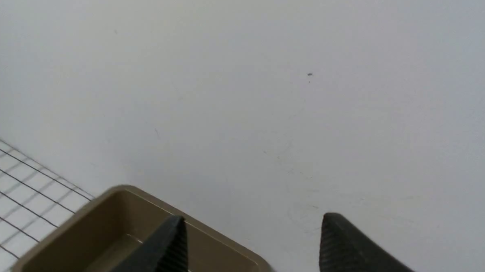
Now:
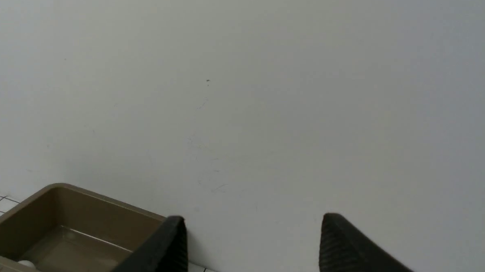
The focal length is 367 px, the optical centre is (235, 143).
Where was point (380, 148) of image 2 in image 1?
out of view
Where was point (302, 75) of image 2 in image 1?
out of view
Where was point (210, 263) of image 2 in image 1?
out of view
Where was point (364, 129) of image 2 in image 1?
out of view
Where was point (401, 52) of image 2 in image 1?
out of view
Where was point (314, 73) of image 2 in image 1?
out of view
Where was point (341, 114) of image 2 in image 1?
out of view
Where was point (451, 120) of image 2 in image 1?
out of view
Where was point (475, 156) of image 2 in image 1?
out of view
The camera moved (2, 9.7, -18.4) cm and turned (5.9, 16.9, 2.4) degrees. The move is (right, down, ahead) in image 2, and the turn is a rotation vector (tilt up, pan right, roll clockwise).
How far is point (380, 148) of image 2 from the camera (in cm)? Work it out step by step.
In image 1: out of view, so can't triangulate
Depth ≈ 48.4 cm
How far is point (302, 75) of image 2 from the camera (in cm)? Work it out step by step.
In image 1: out of view, so can't triangulate
Depth ≈ 47.1 cm
